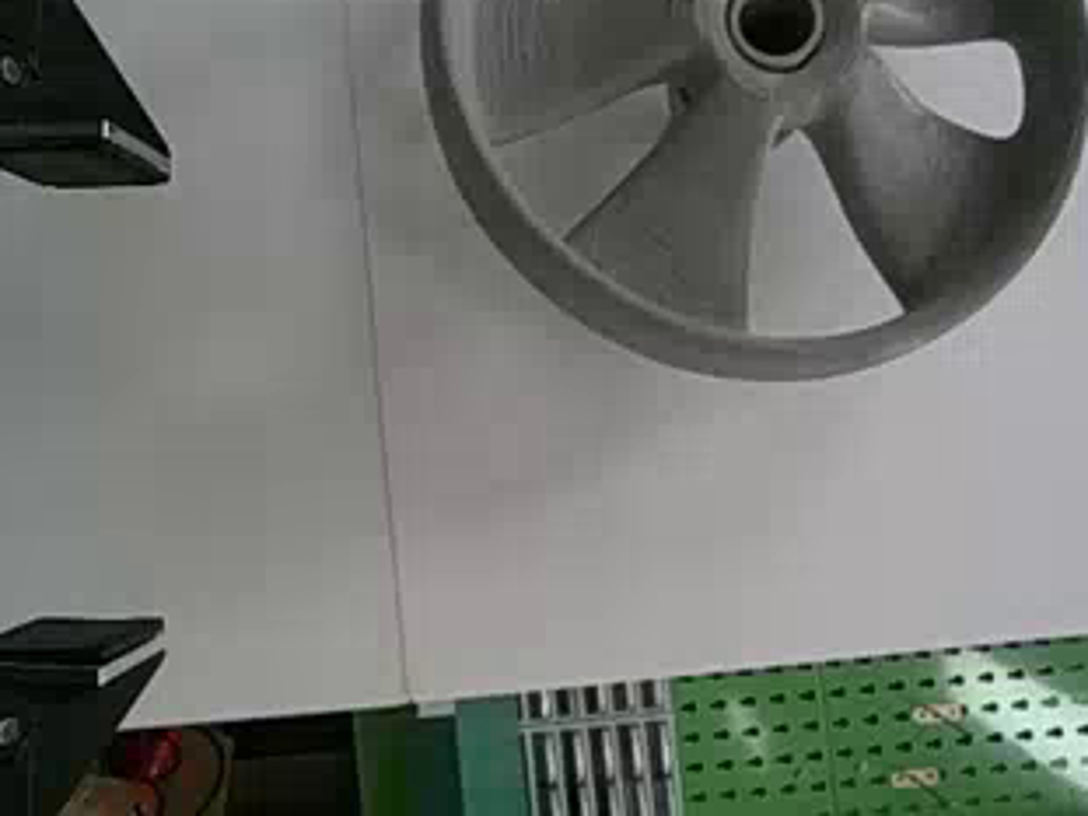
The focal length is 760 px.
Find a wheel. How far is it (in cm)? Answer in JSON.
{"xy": [544, 43], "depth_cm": 32.2}
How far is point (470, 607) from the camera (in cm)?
40.7
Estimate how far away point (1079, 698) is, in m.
1.221
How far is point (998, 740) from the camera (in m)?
1.221
